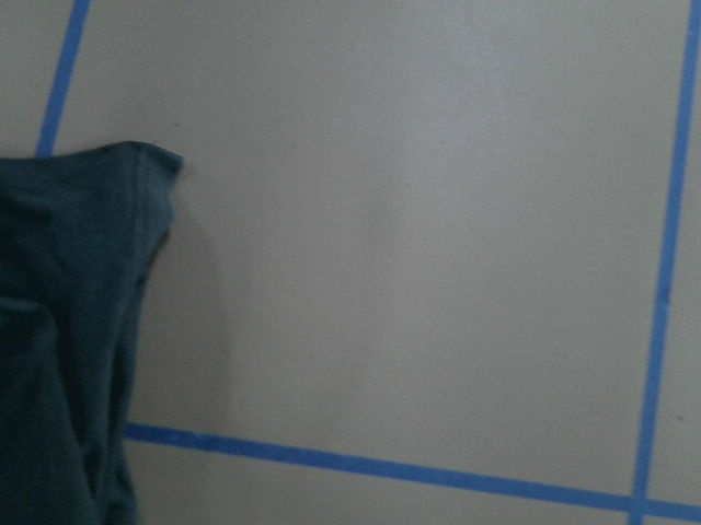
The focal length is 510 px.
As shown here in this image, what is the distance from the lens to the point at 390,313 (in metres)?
0.32

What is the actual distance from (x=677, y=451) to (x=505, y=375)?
4.82 inches

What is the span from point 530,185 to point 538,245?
0.04m

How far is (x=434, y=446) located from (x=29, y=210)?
0.28 m

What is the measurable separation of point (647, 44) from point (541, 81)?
0.276 feet

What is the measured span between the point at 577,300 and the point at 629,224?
0.06m

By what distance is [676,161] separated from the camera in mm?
344

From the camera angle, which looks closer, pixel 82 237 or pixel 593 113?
pixel 82 237

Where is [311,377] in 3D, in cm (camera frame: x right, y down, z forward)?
(-2.5, 7.2, 31.0)

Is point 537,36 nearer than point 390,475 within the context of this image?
No

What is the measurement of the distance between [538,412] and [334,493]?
13.6 cm

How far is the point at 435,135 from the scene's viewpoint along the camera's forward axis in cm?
33.4

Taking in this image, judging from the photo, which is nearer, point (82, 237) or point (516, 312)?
point (82, 237)

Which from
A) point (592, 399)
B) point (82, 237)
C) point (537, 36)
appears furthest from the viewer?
point (537, 36)

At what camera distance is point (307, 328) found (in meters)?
0.31

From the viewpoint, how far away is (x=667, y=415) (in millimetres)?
326

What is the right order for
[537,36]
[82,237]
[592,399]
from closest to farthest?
[82,237] < [592,399] < [537,36]

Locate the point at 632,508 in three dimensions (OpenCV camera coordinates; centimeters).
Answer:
(17.7, 15.7, 31.9)

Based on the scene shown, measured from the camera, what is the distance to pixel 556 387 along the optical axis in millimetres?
322

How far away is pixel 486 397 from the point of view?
0.32 metres

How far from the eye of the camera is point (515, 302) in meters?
0.33

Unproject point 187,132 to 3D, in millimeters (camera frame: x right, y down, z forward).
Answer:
(-103, -81, 319)

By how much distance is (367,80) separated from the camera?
1.094 ft
